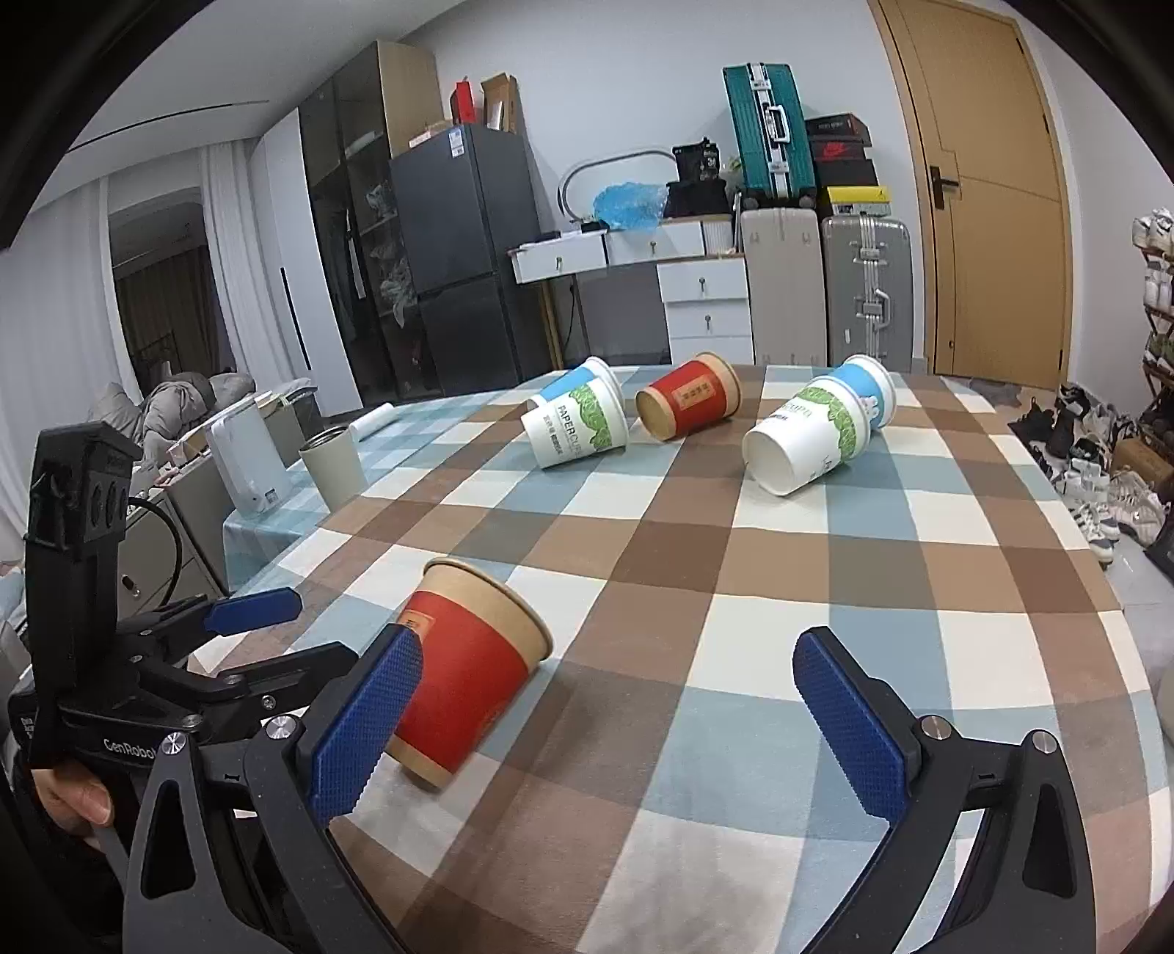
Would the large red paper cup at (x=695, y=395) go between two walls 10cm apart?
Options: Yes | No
Yes
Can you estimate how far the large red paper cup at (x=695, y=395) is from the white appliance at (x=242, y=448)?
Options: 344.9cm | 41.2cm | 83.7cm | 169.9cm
83.7cm
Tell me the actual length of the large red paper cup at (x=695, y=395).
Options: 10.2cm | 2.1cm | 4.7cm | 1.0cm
10.2cm
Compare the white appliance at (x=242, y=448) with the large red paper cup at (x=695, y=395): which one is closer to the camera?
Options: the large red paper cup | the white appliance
the large red paper cup
